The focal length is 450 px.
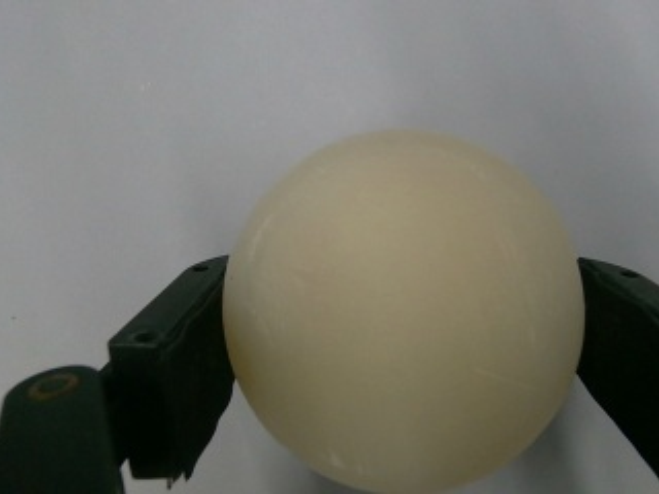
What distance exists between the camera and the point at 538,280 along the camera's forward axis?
75 millimetres

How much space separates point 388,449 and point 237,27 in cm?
10.5

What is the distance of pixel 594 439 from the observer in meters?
0.11

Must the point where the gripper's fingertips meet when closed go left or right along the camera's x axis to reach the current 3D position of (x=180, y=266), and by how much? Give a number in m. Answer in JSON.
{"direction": "left", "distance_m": 0.055}

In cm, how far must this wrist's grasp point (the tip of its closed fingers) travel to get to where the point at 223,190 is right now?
4.9

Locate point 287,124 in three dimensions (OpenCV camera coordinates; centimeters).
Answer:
(-1.0, -3.1, 11.5)

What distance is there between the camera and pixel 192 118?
117 mm

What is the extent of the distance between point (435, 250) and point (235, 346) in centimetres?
3.6

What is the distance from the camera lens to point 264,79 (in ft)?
0.38

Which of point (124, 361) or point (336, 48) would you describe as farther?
point (336, 48)

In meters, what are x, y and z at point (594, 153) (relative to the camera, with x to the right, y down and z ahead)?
(0.067, -0.024, 0.108)

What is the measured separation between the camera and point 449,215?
0.249ft

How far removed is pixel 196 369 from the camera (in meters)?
0.07

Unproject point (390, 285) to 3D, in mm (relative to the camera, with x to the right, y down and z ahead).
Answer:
(10, 6, 75)

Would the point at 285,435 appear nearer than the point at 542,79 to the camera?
Yes

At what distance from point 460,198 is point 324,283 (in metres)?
0.03

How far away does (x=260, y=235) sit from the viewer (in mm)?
81

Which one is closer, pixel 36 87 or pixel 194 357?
pixel 194 357

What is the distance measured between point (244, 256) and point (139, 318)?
0.02 metres

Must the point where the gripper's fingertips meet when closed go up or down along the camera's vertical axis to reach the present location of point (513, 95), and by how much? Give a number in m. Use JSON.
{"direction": "up", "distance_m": 0.045}

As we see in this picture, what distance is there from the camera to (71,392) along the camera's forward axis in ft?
0.21

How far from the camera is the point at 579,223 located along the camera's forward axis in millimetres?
109

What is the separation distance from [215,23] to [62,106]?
4.5 cm

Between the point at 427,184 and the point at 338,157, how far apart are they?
1.7 centimetres

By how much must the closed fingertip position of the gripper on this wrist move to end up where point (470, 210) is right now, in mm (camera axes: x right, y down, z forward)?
(7, -13, -35)
